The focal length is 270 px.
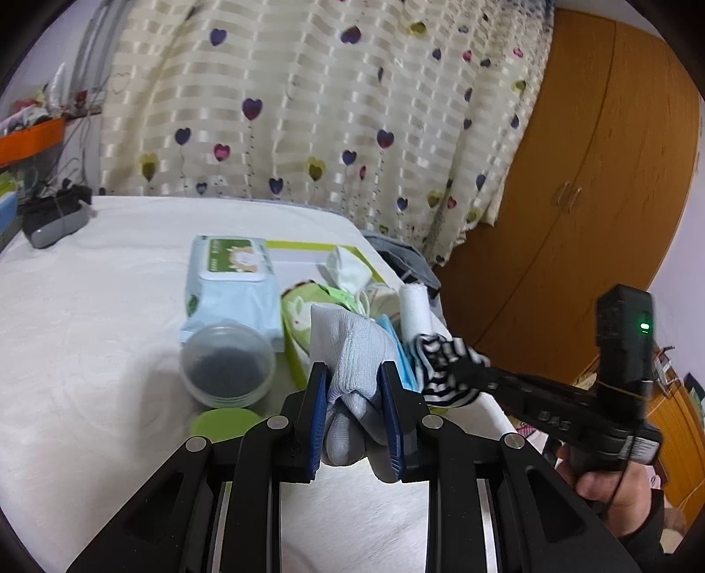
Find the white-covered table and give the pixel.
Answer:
[88, 331]

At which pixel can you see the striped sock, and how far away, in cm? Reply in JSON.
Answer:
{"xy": [445, 366], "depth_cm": 20.6}

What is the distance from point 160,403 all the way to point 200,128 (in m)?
0.636

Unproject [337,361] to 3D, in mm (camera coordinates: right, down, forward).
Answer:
(-6, 25, 109)

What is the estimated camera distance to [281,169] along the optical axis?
0.653 meters

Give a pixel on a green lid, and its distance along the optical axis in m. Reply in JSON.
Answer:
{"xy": [225, 423], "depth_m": 0.135}

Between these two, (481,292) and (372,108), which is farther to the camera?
(481,292)

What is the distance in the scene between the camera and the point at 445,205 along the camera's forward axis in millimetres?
965

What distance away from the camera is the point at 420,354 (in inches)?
8.54

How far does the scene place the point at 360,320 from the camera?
12.2 centimetres

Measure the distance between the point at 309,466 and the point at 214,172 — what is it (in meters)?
0.744

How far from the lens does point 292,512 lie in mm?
148

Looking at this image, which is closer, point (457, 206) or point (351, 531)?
point (351, 531)

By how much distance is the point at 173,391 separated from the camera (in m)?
0.187

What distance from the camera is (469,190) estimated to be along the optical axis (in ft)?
2.872

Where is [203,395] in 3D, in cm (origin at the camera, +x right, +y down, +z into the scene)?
(-9.4, 6.0, 14.6)

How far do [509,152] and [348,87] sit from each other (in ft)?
2.088

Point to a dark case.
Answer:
(53, 216)

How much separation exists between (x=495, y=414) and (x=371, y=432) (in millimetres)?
270

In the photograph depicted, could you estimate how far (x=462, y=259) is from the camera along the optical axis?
1.068m

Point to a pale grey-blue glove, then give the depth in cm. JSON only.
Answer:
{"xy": [348, 348], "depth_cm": 10.9}

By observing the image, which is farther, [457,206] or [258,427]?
[457,206]

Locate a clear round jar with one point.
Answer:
[227, 366]
